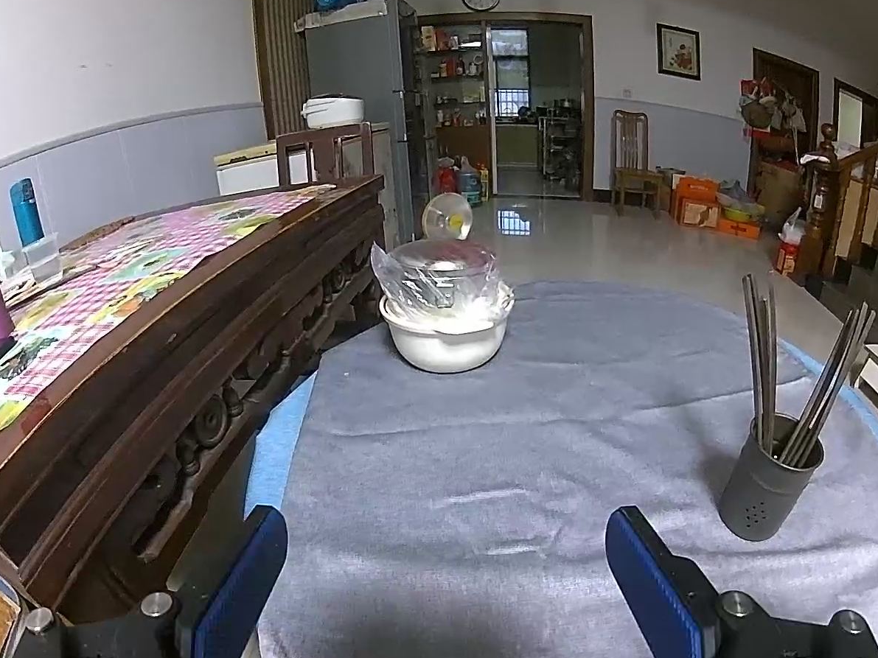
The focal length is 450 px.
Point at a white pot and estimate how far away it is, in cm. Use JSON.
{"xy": [429, 351], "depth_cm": 58.5}
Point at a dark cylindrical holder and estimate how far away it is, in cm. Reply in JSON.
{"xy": [761, 494], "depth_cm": 32.1}
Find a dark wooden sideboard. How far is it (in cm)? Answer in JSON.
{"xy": [85, 500], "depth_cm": 26.6}
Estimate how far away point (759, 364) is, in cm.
34.0
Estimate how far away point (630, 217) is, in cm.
376.7
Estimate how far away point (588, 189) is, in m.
4.245
